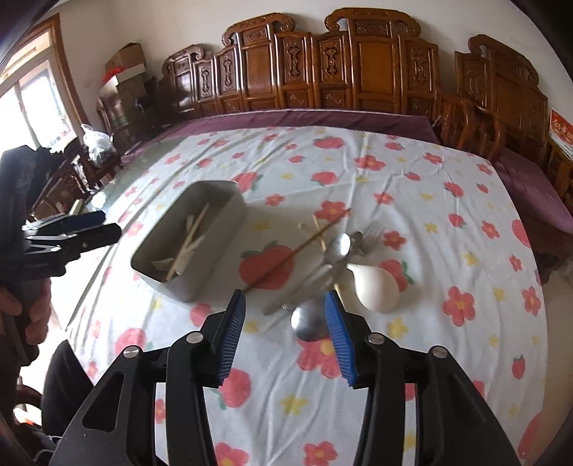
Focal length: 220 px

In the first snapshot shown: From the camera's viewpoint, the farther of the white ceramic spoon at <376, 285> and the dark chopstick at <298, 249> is the dark chopstick.
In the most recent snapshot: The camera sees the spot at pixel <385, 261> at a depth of eleven inches.
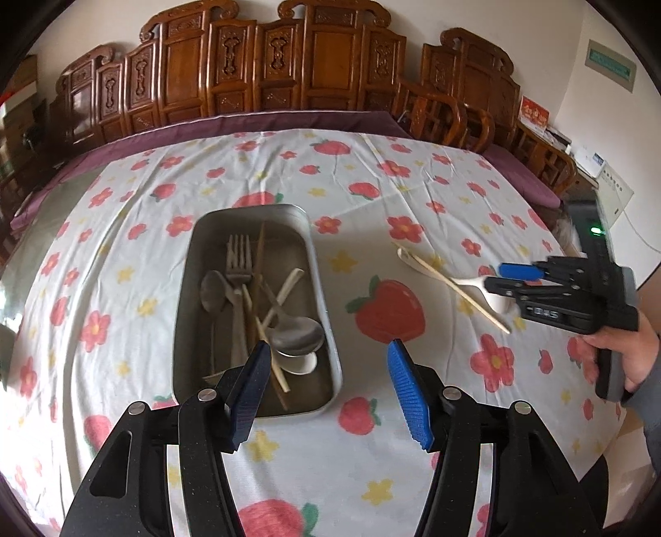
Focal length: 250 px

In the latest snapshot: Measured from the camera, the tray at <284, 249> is eleven inches away.
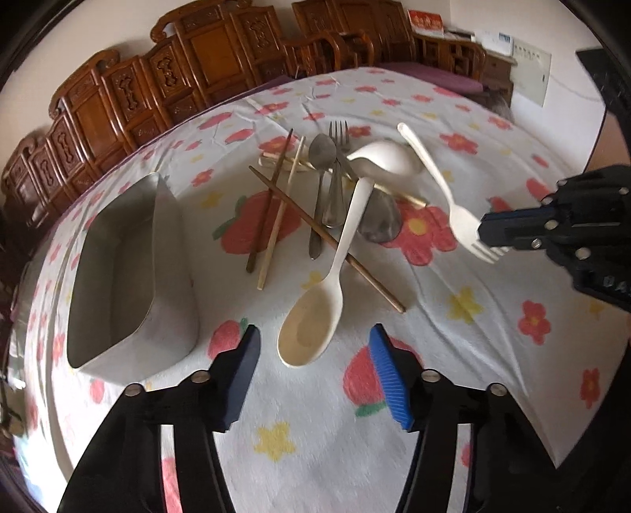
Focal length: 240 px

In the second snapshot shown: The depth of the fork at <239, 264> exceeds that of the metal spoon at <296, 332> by two inches.
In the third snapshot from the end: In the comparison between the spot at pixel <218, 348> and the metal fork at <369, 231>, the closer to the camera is the spot at pixel <218, 348>.
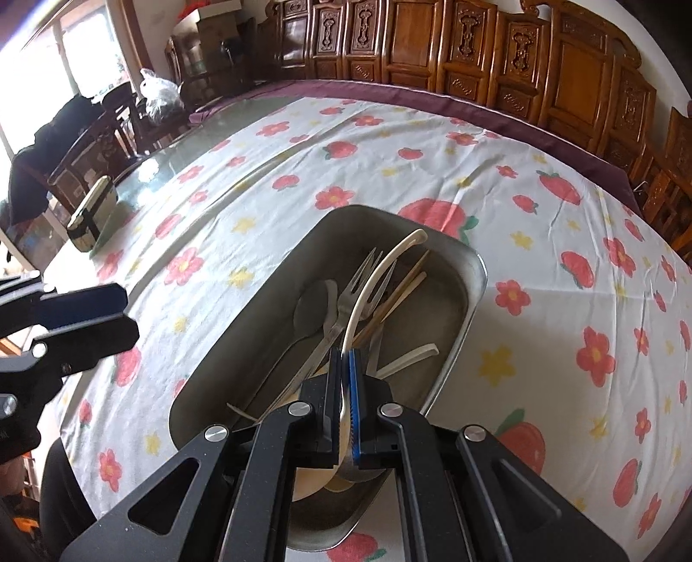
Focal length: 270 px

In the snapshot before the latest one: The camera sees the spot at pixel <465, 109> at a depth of twelve inches.
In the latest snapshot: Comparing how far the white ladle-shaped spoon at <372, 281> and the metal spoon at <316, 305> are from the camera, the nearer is the white ladle-shaped spoon.
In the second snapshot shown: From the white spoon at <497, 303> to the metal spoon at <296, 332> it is nine inches.
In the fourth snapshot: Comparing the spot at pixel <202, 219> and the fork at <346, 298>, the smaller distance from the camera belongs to the fork at <346, 298>.
